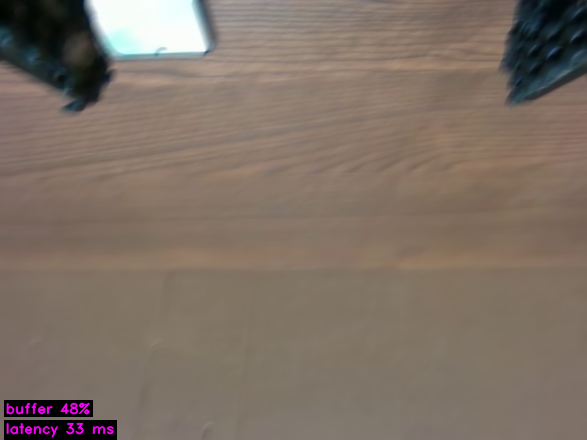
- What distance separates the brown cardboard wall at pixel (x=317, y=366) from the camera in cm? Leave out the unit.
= 56.0
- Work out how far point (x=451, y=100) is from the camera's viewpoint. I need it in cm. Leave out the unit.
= 31.0
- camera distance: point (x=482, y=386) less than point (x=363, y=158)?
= no
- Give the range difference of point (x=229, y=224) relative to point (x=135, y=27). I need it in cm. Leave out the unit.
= 24.0
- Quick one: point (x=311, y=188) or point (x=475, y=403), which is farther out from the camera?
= point (x=475, y=403)
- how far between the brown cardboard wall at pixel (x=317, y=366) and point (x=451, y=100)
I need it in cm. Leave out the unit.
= 40.3
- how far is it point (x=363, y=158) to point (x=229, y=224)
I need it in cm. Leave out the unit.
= 20.6
